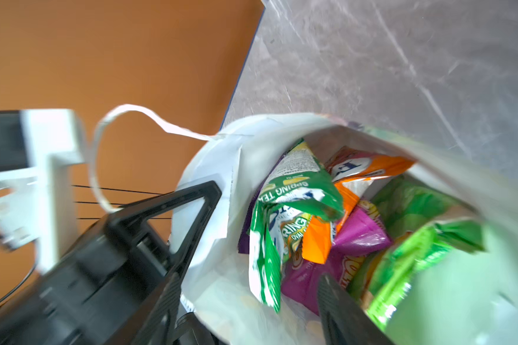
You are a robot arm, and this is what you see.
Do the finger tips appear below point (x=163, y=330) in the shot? No.
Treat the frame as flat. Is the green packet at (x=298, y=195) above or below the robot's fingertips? The green packet at (x=298, y=195) appears above the robot's fingertips in the frame.
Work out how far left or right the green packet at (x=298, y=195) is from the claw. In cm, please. Should be 3.6 cm to the right.
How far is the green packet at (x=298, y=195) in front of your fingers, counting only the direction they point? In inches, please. About 2.5 in, forward only.
